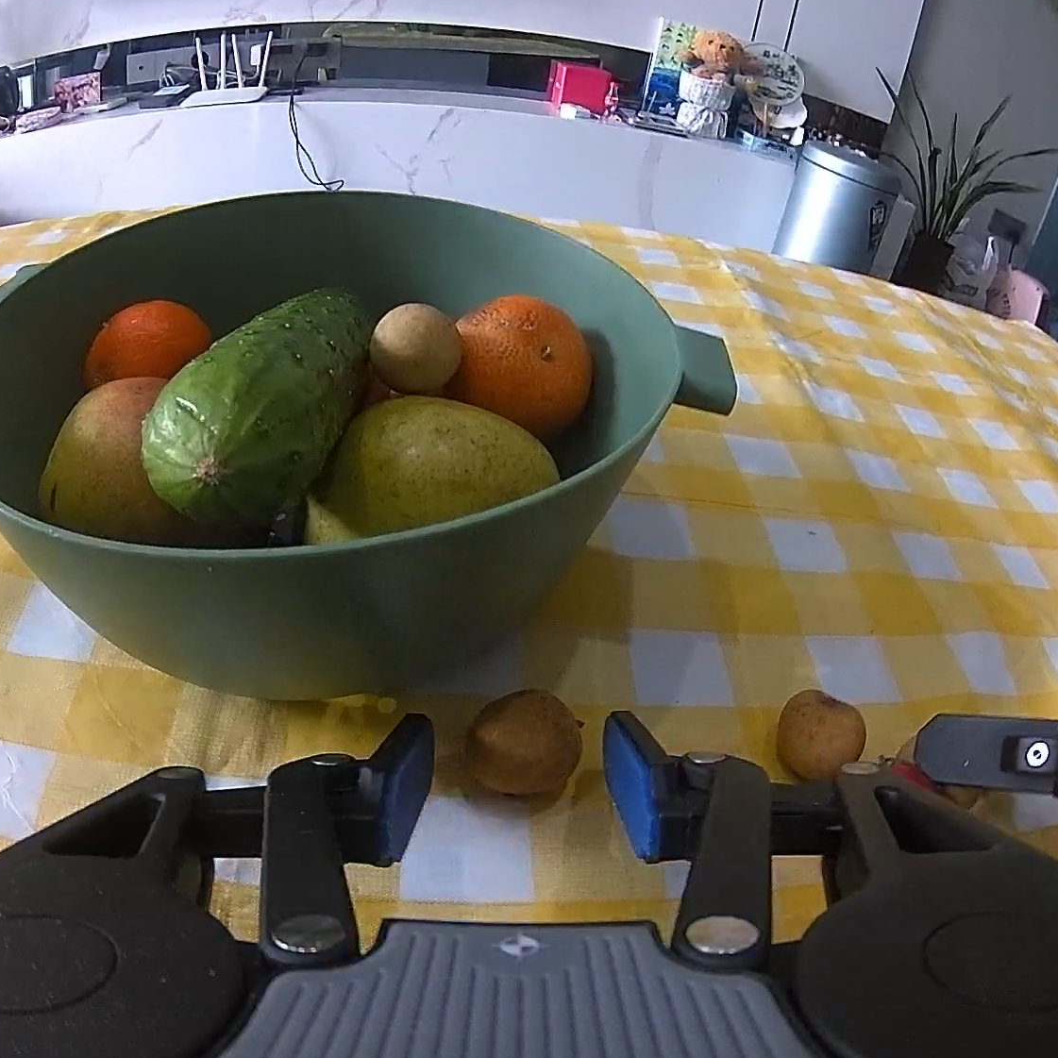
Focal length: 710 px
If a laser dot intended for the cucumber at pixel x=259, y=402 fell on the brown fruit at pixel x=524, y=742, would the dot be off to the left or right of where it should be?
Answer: right
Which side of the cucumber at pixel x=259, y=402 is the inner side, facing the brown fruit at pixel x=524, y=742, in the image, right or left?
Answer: right
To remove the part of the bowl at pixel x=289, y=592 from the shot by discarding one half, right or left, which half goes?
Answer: left
